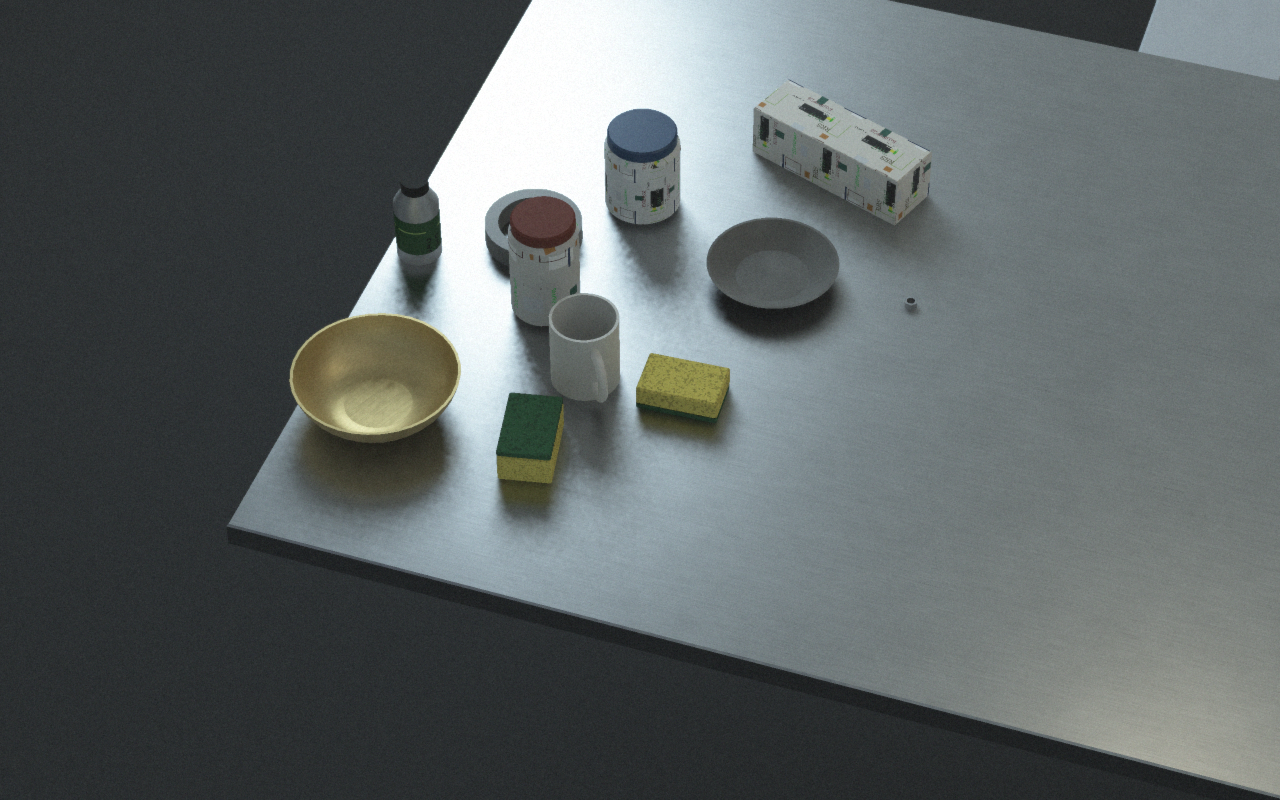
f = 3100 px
How far is the bowl seen at x=375, y=377 from me, looking through this camera? Tell me briefly.
Answer:
Looks like 3.20 metres.
How far is the point at x=721, y=391 from me, looking through this camera? Tell me briefly.
Answer:
Looks like 3.15 metres.
How far is the bottle seen at x=417, y=220 from me, looking through this camera? Tell me briefly.
Answer:
Looks like 3.28 metres.
How far is the point at x=307, y=326 from me, looking through this camera? Tell me briefly.
Answer:
Looks like 4.53 metres.
How far is the jar seen at x=642, y=166 from me, looking through this camera? Tell me briefly.
Answer:
Looks like 3.30 metres.
How far is the point at x=385, y=439 from me, looking through this camera? Tell me briefly.
Answer:
Looks like 3.10 metres.
